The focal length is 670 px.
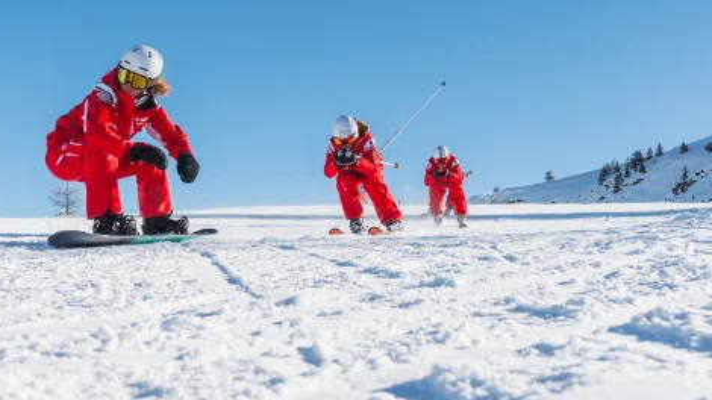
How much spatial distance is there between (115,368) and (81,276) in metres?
1.79

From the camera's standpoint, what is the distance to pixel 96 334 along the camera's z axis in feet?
6.10

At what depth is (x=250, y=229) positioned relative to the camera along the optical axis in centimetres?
772

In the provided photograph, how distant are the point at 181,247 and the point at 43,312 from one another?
2.65m

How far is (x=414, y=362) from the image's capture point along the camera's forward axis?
153 cm

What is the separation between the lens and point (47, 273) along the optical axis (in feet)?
10.8

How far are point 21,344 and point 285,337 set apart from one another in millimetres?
702

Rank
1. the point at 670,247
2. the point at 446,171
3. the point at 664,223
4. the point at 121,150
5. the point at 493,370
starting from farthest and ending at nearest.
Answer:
the point at 446,171
the point at 664,223
the point at 121,150
the point at 670,247
the point at 493,370

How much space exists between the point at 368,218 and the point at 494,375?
11089 millimetres

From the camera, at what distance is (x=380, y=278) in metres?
2.99

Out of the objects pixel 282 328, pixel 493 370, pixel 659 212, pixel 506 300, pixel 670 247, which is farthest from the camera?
pixel 659 212

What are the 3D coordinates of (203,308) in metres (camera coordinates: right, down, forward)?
(-0.52, 0.37, 2.26)

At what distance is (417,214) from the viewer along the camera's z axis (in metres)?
15.3

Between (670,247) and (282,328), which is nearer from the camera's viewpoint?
(282,328)

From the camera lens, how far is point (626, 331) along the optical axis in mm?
1783

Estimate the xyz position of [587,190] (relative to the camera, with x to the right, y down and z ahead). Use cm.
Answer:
(1678, -70, 4869)

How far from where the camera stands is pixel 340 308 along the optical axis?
7.35ft

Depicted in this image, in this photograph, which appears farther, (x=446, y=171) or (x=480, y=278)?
(x=446, y=171)

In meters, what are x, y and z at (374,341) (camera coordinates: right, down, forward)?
(0.05, 0.37, 1.73)

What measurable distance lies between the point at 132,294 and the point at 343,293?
814 mm

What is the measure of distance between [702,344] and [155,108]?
16.6 feet

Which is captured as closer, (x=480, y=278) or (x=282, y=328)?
(x=282, y=328)

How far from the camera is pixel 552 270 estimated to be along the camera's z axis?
123 inches
